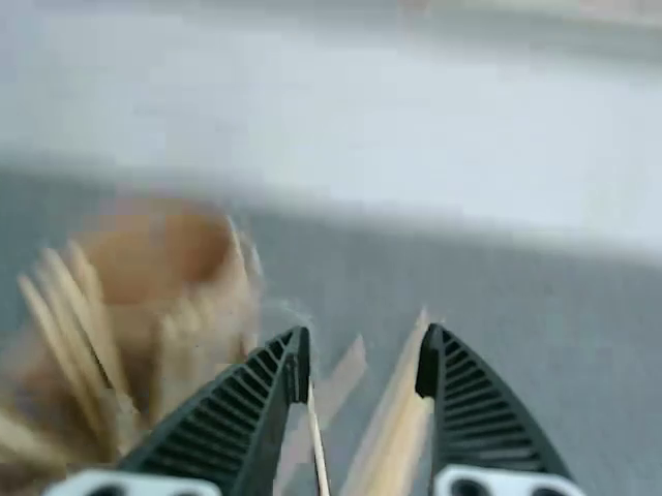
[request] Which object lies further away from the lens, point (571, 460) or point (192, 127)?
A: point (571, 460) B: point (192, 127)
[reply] B
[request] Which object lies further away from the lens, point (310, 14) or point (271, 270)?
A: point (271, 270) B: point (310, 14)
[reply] A
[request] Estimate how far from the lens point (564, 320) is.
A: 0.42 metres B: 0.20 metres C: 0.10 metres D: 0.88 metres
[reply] A
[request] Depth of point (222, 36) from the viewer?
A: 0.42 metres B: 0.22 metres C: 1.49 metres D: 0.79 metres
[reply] A
